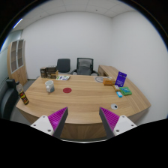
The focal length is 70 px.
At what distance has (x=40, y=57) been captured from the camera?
174.9 cm

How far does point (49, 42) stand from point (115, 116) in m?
2.317

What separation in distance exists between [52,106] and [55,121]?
435mm

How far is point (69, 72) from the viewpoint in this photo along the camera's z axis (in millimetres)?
2036

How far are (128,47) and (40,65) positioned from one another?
2.667 m

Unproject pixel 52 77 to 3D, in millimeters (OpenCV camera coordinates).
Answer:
(-446, -83, 827)

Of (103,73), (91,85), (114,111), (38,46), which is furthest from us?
(38,46)

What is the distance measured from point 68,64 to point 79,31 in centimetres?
109.3

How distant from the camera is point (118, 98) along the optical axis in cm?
60.0

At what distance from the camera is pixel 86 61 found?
155.3cm

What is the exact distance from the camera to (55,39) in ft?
5.009

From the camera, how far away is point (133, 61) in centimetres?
93.9

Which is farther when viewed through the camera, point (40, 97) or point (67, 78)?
point (67, 78)

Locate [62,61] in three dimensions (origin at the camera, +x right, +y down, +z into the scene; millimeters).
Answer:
(-597, -617, 1655)

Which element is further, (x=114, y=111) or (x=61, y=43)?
(x=61, y=43)

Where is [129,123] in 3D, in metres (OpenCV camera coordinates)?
(0.065, 0.057, 0.063)

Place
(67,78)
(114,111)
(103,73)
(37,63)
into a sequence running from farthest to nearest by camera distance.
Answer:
1. (37,63)
2. (103,73)
3. (67,78)
4. (114,111)

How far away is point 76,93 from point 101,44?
181.8 centimetres

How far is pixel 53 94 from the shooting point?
580mm

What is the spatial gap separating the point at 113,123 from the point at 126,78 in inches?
51.56

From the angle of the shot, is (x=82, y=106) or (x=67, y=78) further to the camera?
(x=67, y=78)

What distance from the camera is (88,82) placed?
84.1 cm

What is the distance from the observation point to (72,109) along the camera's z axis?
45.9 cm
